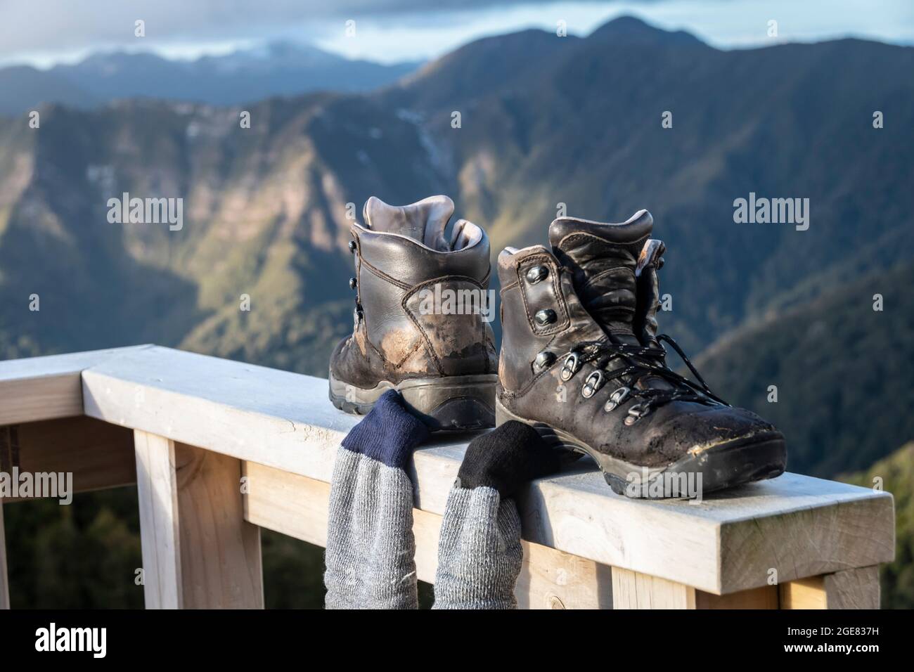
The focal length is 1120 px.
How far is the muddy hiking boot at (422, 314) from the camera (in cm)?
135.9
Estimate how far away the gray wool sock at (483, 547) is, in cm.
112.4
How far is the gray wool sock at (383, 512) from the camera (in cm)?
128.2
